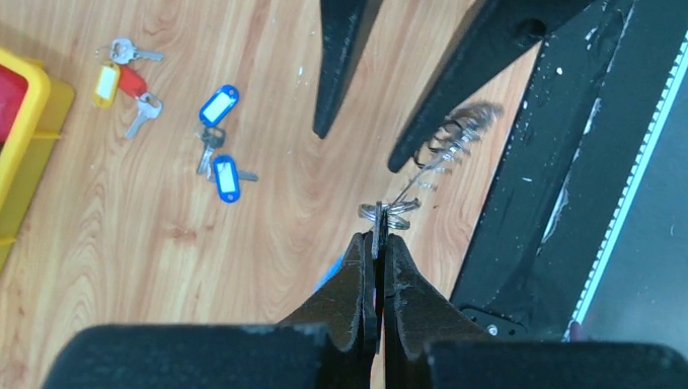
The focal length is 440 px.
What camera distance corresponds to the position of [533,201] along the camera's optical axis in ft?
1.345

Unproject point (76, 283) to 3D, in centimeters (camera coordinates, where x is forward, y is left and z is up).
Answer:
(50.0, 28.9, -9.6)

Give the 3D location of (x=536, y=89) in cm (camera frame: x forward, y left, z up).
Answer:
(39.9, -18.3, 10.0)

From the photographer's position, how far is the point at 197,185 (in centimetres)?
46.5

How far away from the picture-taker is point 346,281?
103mm

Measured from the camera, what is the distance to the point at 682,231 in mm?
391

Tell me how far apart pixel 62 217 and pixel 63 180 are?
3.9 centimetres

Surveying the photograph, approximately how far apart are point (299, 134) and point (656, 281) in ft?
1.248

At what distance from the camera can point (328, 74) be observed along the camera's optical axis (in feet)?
0.485

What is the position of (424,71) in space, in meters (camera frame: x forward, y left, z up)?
(0.415, -0.077, 0.118)

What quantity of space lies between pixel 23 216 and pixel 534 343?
586 mm

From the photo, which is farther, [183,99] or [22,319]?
[22,319]

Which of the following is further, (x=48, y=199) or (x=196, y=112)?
(x=48, y=199)

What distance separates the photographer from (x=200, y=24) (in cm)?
44.4

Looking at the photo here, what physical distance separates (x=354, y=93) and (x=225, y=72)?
131 millimetres

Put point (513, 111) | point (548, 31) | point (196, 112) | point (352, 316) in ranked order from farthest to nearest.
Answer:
1. point (196, 112)
2. point (513, 111)
3. point (548, 31)
4. point (352, 316)

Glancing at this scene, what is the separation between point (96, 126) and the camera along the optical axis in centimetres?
47.4

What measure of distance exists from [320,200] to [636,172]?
307 mm

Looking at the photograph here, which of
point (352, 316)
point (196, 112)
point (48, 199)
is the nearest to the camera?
point (352, 316)

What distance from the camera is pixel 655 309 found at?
1.324ft

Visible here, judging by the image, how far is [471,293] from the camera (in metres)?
0.433

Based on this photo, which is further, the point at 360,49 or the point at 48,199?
the point at 48,199

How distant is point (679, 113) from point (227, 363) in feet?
1.578
